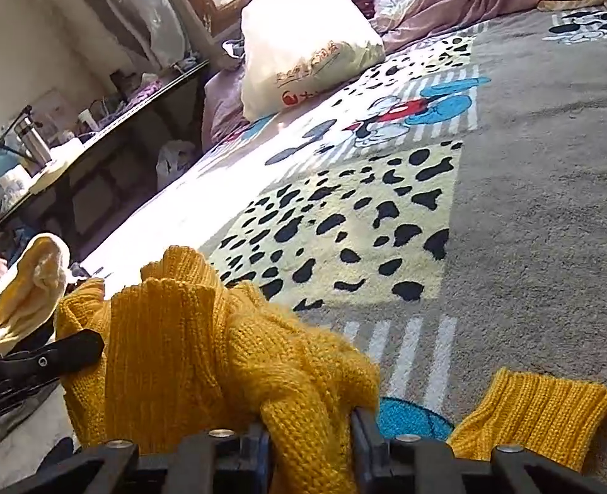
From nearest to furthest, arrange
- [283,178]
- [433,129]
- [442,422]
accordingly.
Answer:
[442,422]
[433,129]
[283,178]

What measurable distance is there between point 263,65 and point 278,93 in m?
0.111

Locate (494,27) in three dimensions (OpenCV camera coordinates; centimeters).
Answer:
(40.3, -48.5, 87.6)

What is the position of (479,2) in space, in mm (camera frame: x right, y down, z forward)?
(423, -616, 993)

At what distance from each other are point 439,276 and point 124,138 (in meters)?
2.163

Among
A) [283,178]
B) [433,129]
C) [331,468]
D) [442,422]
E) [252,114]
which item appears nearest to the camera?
[331,468]

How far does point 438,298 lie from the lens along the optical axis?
0.993ft

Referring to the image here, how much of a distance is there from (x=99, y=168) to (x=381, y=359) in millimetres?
2079

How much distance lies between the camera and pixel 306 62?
1023 millimetres

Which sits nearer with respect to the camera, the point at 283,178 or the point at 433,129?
the point at 433,129

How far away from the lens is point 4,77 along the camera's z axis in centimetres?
169.8

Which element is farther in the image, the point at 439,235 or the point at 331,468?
the point at 439,235

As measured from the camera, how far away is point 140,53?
1.825 meters

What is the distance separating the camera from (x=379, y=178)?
49.4cm

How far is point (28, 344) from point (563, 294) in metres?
0.556

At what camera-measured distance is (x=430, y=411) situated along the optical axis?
0.760ft

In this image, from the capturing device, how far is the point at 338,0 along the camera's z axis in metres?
1.054

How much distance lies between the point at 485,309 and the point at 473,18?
38.59 inches

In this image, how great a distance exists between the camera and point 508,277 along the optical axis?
28.5cm

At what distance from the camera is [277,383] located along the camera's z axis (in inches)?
5.14

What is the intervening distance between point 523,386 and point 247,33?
48.29 inches

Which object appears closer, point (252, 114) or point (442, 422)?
point (442, 422)

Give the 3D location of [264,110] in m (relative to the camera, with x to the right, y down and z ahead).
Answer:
(-0.096, -0.336, 1.120)
